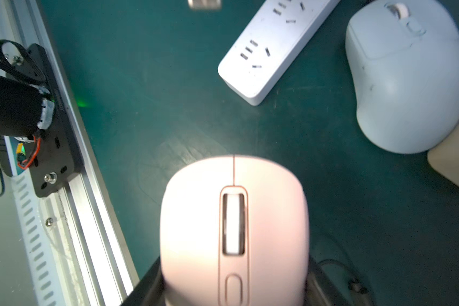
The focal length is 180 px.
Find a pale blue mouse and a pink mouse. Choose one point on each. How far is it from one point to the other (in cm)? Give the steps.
Pale blue mouse: pixel (408, 83), depth ≈ 11.9 cm
Pink mouse: pixel (195, 223), depth ≈ 6.8 cm
Offset across the image ≈ 14.7 cm
Depth offset = 11.9 - 6.8 = 5.1 cm
Distance = √(offset across the image² + depth offset²) = √(14.7² + 5.1²) = 15.6 cm
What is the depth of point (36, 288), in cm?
21.7
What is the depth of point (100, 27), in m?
0.242
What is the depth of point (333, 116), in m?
0.155
